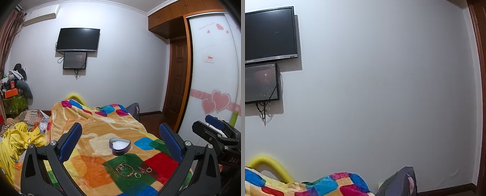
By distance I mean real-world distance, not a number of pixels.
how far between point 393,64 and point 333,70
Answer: roughly 0.51 m
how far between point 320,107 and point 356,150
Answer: roughly 0.45 m
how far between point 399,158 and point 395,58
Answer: roughly 0.84 m
